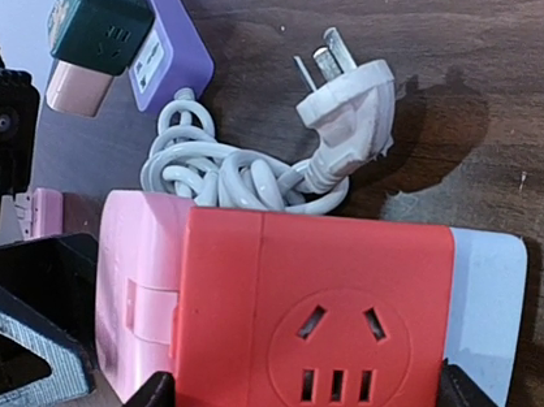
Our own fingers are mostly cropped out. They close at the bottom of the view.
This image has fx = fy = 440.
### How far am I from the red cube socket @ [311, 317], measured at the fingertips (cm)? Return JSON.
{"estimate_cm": 2.3}

